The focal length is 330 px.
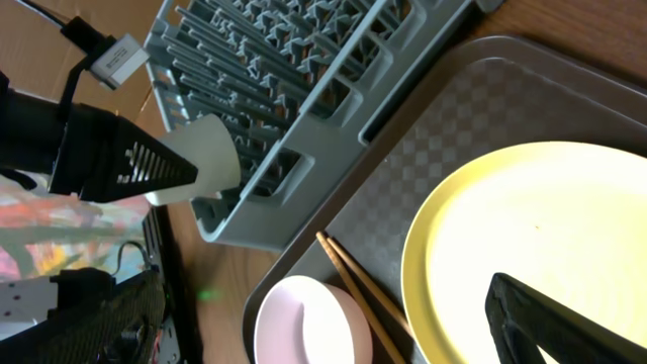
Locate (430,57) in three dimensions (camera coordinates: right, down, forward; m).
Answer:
(0.095, -0.107, 0.283)

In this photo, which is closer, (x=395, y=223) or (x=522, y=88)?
(x=522, y=88)

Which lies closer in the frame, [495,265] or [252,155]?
[495,265]

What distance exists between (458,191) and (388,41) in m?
0.130

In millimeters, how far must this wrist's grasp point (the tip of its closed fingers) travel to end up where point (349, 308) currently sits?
196

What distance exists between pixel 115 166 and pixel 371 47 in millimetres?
220

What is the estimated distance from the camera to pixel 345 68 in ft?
0.879

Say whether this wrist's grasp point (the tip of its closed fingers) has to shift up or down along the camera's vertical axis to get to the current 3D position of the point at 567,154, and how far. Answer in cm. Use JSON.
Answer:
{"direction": "up", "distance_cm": 5.2}

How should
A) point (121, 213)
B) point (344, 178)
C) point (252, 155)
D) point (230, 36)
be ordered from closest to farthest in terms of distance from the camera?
1. point (344, 178)
2. point (252, 155)
3. point (230, 36)
4. point (121, 213)

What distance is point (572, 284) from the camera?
20.4 cm

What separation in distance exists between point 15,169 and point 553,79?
1.311ft

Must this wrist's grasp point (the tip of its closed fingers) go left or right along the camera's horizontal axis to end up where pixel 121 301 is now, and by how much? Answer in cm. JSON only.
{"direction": "left", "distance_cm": 4.7}

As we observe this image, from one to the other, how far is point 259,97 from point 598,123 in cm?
35.3

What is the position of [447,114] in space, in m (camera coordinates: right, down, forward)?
(0.110, -0.057, 0.285)

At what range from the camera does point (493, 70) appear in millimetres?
266

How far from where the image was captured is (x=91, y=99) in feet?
2.630

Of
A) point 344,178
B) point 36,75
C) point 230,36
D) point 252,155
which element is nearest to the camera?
point 344,178

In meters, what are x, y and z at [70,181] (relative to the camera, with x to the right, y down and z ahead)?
(-0.180, 0.001, 0.234)

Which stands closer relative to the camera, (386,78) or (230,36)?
(386,78)

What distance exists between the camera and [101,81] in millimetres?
256

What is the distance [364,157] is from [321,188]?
53 millimetres

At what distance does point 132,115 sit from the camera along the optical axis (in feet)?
2.851

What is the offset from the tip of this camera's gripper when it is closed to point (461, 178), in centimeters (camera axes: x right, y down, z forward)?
(10.7, -3.6, 15.3)

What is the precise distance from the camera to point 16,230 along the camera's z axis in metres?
0.891

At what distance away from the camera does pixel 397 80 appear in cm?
28.4

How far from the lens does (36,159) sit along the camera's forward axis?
9.25 inches

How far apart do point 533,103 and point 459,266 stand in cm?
13.4
